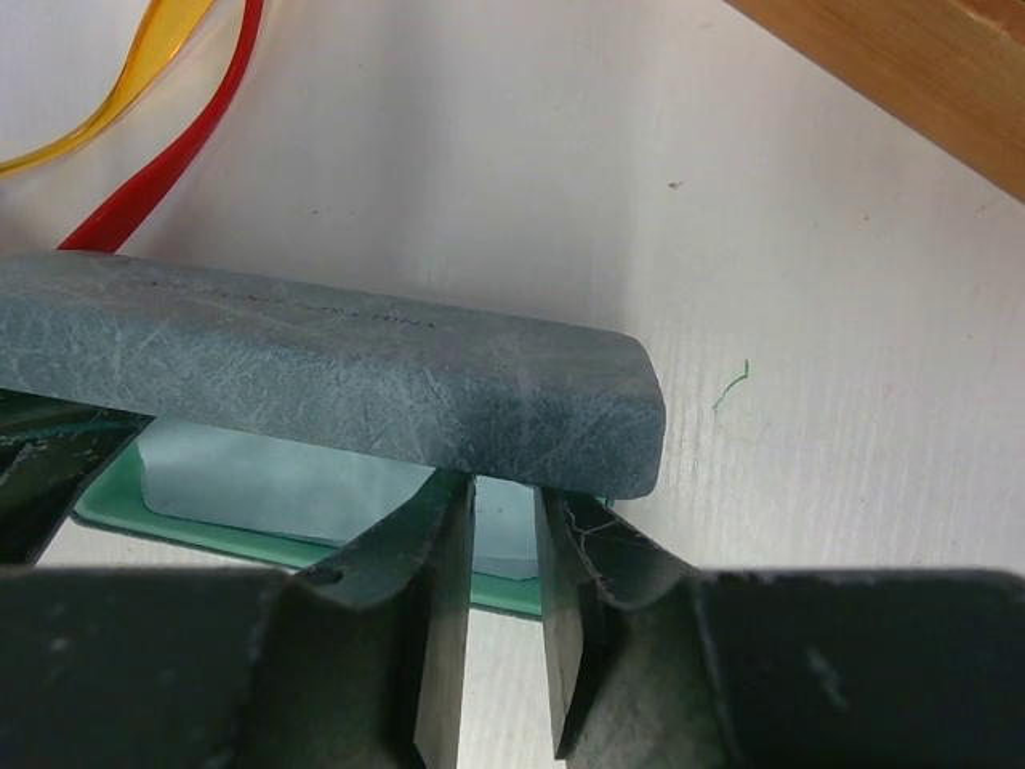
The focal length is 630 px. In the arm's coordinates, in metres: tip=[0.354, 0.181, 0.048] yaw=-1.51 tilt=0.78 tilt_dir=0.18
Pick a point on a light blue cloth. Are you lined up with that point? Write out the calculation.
Light blue cloth: at (218, 476)
Going straight down, the gripper lands at: (521, 427)
Gap right in the image ≈ -0.097 m
Gap up in the image ≈ -0.018 m
Image right, in the arm's axes = (cos(yaw), sin(yaw)) = (cos(-1.51), sin(-1.51)) = (0.061, -0.998)
Image up, in the arm's axes = (-sin(yaw), cos(yaw)) = (0.998, 0.061)
Move = gap right × image right + gap up × image up = -0.097 × (0.061, -0.998) + (-0.018) × (0.998, 0.061) = (-0.024, 0.096) m
Goal = tip + move = (0.354, 0.181) + (-0.024, 0.096) = (0.330, 0.277) m
Distance to move = √((-0.024)² + 0.096²) = 0.099 m
Lined up (within 0.02 m)? 0.099 ≥ 0.02, so no
